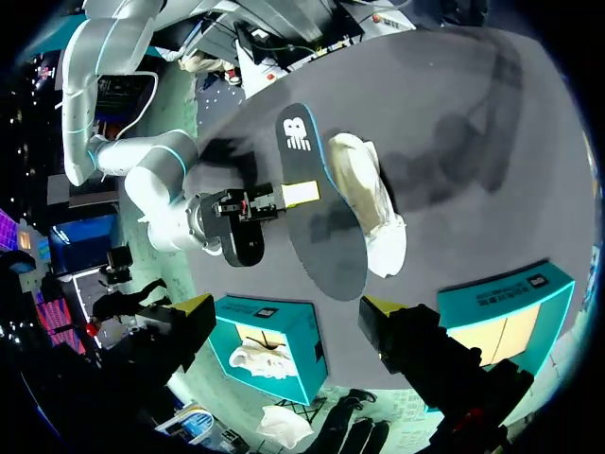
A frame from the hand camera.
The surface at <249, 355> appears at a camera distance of 21.7 inches.
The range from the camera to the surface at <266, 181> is 20.8 inches.
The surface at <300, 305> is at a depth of 20.2 inches.
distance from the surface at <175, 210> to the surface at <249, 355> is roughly 20.5 inches
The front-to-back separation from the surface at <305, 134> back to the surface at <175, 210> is 3.0 inches.
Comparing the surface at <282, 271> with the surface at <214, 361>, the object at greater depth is the surface at <214, 361>.
